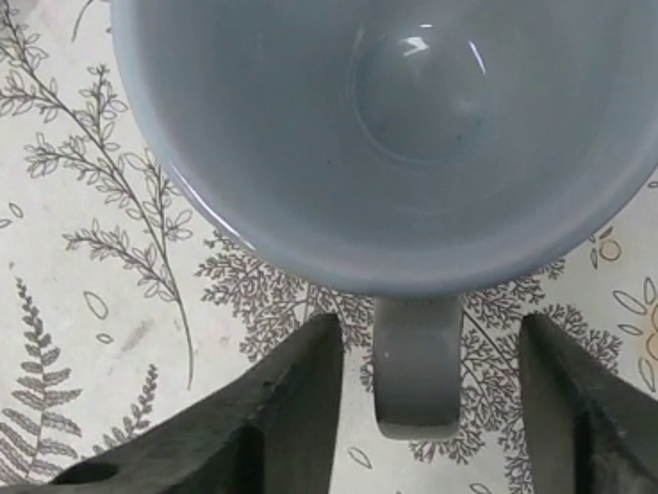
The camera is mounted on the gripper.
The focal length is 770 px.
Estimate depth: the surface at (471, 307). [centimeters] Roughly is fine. 20 cm
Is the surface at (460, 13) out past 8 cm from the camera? yes
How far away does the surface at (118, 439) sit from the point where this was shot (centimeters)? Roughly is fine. 22 cm
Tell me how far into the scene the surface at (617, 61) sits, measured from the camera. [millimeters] 118 mm
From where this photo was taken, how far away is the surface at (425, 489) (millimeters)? 204 mm
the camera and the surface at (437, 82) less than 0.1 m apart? no
